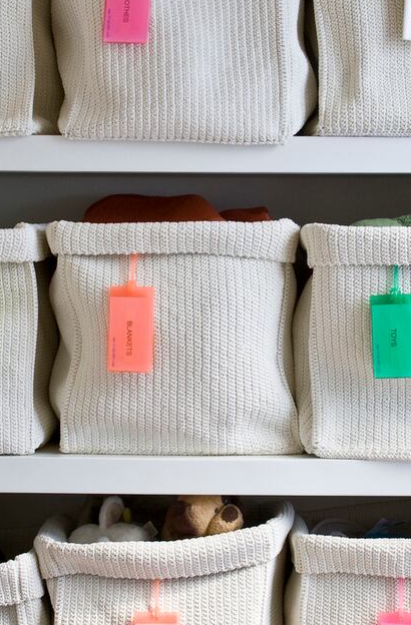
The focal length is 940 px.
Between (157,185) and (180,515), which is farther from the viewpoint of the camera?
(157,185)

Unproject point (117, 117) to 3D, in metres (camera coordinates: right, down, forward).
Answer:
(-0.13, -0.28, 1.36)

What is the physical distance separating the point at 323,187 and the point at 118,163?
50 centimetres

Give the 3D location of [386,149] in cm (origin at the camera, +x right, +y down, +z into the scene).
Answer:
(26, -23, 138)

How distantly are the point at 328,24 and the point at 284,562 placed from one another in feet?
2.65

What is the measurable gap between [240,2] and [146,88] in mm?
181

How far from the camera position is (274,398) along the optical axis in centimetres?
137

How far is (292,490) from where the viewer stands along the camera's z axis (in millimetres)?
1337

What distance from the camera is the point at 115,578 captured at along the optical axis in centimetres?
133

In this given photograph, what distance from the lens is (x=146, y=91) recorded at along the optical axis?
1.35m

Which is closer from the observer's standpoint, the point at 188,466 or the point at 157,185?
the point at 188,466

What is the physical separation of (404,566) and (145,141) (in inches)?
28.2

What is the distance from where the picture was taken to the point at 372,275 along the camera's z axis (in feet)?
4.42

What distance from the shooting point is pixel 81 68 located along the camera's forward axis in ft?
4.54

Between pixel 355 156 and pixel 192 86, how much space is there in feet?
0.83

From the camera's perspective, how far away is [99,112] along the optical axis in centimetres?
137

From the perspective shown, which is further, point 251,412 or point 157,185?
point 157,185

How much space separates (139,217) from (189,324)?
25 centimetres

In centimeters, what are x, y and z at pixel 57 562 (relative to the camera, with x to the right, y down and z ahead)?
(-21, 36, 133)

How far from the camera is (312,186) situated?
68.4 inches

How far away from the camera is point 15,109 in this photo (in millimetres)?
1366
